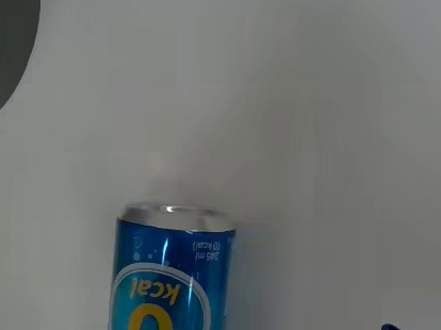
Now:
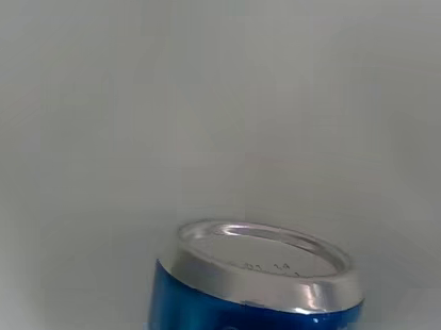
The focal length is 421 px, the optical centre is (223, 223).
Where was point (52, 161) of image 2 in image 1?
[88, 177]
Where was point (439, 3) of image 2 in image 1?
[289, 64]
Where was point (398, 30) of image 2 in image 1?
[268, 82]
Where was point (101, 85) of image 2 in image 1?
[113, 131]
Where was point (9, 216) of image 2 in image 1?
[65, 212]
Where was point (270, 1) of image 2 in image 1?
[197, 75]
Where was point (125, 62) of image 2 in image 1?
[125, 117]
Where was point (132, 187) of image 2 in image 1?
[130, 189]
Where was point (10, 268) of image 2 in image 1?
[65, 244]
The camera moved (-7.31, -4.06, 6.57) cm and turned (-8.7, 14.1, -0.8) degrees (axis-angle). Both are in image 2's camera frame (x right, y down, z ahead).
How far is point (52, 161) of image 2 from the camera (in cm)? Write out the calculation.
Match in image 1: (88, 177)
Lens distortion: small
Without the rotation = (88, 177) rotated by (8.7, -14.1, 0.8) degrees = (-44, 97)
Parallax in x = -44 - 52 = -96 px
Pixels from centre = -44 - 223 = -267 px
Depth = (focal length * move right - pixels from centre * move ahead) / parallax = (421 * (-7.31) - (-267) * 6.57) / (-96) = (-3077.51 - (-1754.19)) / (-96) = -1323.32 / (-96) = 13.8 cm
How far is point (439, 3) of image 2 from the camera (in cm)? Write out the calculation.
Match in image 1: (289, 64)
Lens distortion: small
Without the rotation = (289, 64) rotated by (8.7, -14.1, 0.8) degrees = (188, -12)
Parallax in x = 188 - 439 = -251 px
Pixels from centre = 188 - 223 = -35 px
Depth = (focal length * move right - pixels from centre * move ahead) / parallax = (421 * (-7.31) - (-35) * 6.57) / (-251) = (-3077.51 - (-229.95)) / (-251) = -2847.56 / (-251) = 11.3 cm
